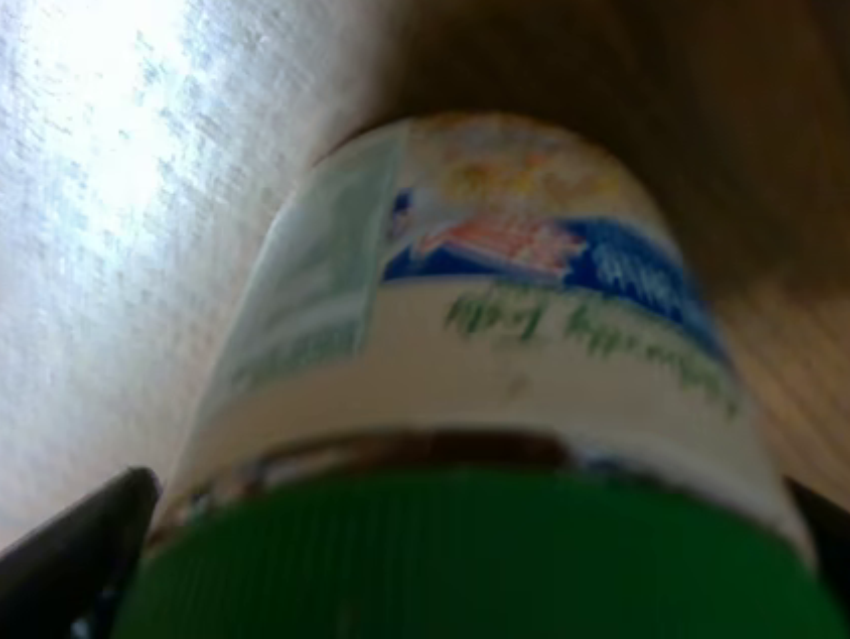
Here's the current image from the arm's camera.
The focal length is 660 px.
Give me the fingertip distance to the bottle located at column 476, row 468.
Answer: 5.1 cm
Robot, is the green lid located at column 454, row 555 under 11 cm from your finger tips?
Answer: yes
